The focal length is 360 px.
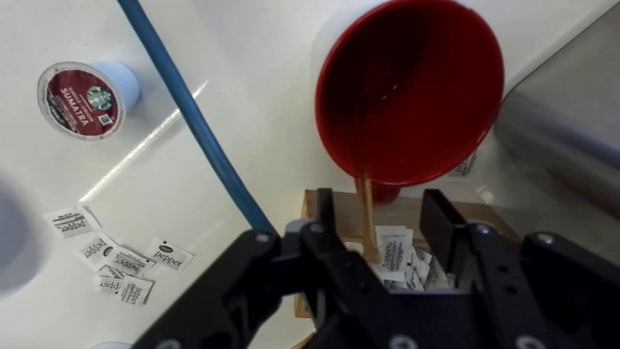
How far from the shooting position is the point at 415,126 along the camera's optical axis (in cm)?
22.5

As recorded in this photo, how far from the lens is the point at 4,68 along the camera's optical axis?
24.4cm

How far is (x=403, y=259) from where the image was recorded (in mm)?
268

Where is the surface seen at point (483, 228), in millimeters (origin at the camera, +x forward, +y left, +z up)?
(126, -61, -19)

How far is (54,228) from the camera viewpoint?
30.6 centimetres

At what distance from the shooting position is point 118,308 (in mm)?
356

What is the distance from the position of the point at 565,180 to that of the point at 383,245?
0.13 m

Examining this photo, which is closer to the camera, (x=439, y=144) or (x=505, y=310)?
(x=505, y=310)

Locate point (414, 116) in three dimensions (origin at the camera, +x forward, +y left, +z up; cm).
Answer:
(23.1, -6.7, 3.9)

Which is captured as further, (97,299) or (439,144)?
(97,299)

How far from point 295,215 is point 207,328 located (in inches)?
9.55

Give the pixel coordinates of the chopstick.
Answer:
(366, 214)

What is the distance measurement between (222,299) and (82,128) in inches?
7.50

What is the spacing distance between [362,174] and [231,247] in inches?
3.48

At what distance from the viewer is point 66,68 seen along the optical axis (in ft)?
0.68

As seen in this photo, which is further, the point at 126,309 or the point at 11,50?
the point at 126,309

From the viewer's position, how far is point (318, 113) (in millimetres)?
164

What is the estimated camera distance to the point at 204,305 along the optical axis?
0.09m
